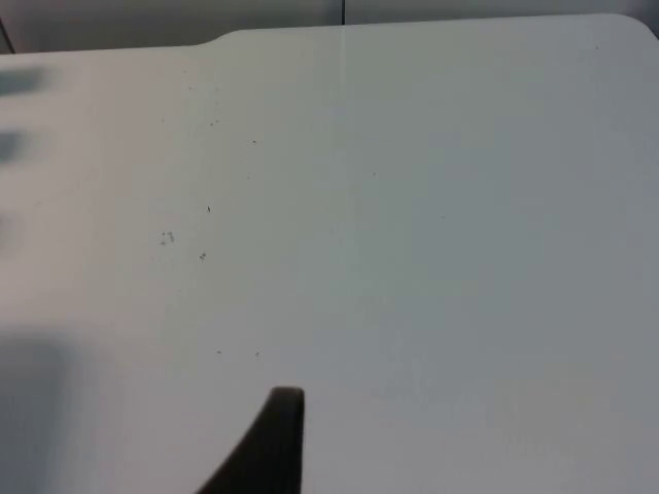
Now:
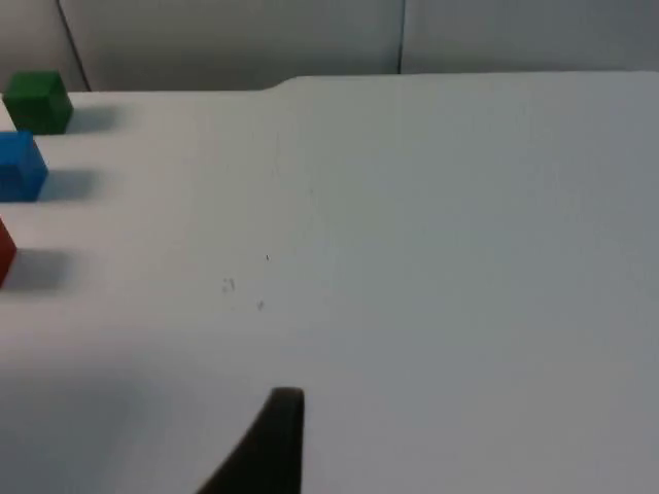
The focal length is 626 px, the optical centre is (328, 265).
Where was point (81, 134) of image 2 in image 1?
[5, 96]
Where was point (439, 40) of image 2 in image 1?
out of view
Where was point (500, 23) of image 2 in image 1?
out of view
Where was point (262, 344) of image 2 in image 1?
[205, 296]
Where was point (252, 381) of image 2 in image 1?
[196, 333]
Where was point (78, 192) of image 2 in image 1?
[1, 154]
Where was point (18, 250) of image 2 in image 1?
out of view
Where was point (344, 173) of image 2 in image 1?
[287, 123]
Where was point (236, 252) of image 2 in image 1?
[175, 206]
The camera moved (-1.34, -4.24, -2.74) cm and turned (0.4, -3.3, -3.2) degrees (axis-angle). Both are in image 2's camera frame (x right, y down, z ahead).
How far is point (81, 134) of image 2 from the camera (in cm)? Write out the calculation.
Match in image 1: (5, 96)
Lens distortion: small
With the camera's turn undone = (5, 96) rotated by (-0.4, 3.3, 3.2) degrees = (59, 89)
Shift in y = 89 - 134 = -45 px
Pixels from centre = 89 - 265 = -176 px
Depth = (focal length * move down - pixels from centre * move ahead) / shift = (626 * (-4.24) - (-176) * (-2.74)) / (-45) = (-2654.24 - 482.24) / (-45) = -3136.48 / (-45) = 69.7 cm
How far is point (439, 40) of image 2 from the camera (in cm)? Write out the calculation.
Match in image 1: out of view, so can't triangulate
Depth ≈ 78.0 cm
